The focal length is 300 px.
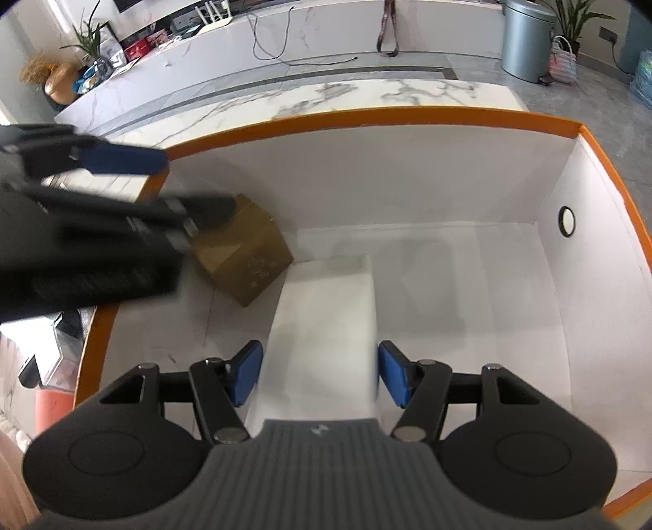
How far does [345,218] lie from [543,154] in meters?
0.16

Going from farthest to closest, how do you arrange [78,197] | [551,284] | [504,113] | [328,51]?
[328,51] → [551,284] → [504,113] → [78,197]

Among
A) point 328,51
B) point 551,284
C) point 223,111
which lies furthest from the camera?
point 328,51

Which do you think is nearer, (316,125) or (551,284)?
(316,125)

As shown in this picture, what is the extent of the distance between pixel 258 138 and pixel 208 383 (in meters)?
0.15

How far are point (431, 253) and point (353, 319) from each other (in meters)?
0.12

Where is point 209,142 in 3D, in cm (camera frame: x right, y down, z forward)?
(-7.5, -8.8, 18.1)

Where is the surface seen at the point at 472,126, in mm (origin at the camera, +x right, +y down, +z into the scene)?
(90, -90, 152)

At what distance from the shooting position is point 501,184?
0.19m

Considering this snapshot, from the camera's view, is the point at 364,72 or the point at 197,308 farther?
the point at 364,72

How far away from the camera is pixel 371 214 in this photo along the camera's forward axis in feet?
0.79

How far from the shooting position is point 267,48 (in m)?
1.26

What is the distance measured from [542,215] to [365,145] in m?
0.17

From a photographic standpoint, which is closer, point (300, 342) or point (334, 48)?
point (300, 342)

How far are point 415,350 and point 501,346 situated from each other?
66mm

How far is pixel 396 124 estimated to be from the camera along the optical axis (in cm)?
16.1

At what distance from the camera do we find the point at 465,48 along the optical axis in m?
1.09

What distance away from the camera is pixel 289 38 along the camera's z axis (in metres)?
1.20

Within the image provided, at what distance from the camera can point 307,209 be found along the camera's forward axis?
0.24 m

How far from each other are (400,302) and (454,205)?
87mm

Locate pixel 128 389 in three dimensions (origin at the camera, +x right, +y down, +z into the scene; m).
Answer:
(-0.056, 0.033, 0.071)

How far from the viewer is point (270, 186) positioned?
0.713ft

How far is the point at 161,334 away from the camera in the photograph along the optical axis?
0.18 m
